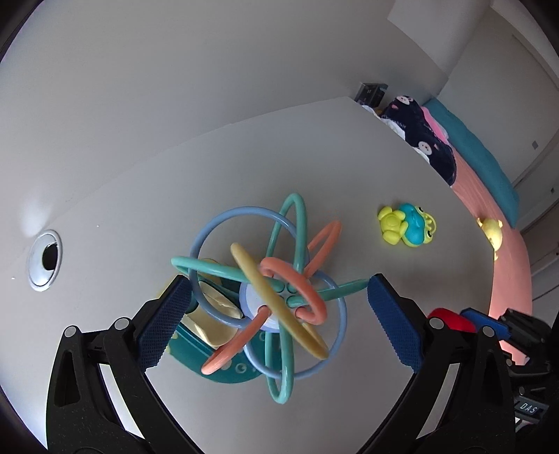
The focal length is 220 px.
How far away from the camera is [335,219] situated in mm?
221

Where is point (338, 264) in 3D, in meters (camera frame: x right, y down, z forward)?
(0.053, 0.036, 0.195)

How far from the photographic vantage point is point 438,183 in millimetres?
332

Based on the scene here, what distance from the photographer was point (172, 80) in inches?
5.85

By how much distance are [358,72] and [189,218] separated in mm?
422

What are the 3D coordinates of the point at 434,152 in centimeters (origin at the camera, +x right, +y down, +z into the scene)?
(42.1, -20.3, 46.0)

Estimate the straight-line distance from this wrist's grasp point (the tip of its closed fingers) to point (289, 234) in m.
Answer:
0.073

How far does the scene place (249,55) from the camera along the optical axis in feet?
0.587

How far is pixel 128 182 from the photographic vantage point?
18.5 centimetres

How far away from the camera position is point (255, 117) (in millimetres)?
277

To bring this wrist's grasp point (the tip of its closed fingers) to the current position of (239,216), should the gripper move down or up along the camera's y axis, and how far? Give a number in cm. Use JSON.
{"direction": "up", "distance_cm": 4.3}

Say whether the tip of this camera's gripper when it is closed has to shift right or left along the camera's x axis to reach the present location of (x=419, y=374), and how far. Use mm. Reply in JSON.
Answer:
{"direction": "right", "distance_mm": 41}

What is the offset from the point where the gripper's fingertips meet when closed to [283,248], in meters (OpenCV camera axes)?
(0.003, -0.014, 0.060)

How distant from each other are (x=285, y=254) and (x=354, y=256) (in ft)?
0.231

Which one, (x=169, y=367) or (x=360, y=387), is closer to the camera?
(x=169, y=367)

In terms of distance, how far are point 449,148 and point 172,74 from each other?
0.704 metres

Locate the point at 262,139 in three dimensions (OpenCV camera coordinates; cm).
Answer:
(-2.4, -10.8, 25.6)

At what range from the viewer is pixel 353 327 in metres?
0.167

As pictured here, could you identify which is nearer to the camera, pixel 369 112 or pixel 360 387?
pixel 360 387

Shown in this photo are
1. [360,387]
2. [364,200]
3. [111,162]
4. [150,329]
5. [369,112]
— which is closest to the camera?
[150,329]

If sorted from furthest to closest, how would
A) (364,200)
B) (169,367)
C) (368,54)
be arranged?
1. (368,54)
2. (364,200)
3. (169,367)

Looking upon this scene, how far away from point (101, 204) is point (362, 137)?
1.249 feet

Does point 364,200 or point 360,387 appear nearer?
point 360,387

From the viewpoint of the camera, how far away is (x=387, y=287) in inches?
3.51

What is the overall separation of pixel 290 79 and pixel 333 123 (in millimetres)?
105

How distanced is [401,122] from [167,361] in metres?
0.684

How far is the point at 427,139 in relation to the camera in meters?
0.467
